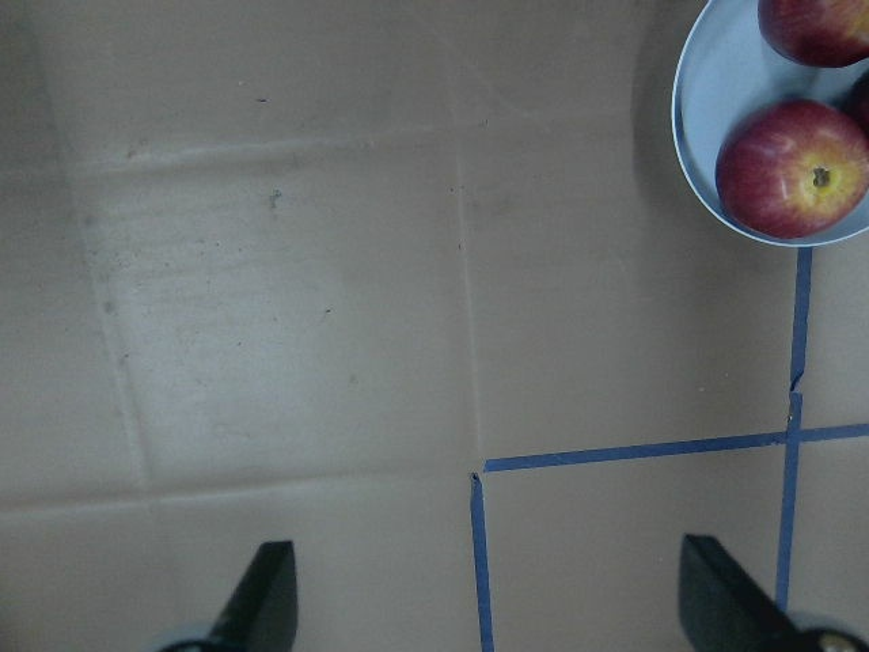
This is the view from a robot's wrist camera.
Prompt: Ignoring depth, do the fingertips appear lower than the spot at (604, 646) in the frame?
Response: no

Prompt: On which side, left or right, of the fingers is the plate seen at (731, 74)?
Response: right

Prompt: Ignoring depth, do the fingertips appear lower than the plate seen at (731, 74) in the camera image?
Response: yes

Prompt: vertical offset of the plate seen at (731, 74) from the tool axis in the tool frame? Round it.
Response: up: 19cm

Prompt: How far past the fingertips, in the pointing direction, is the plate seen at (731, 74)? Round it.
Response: 25cm

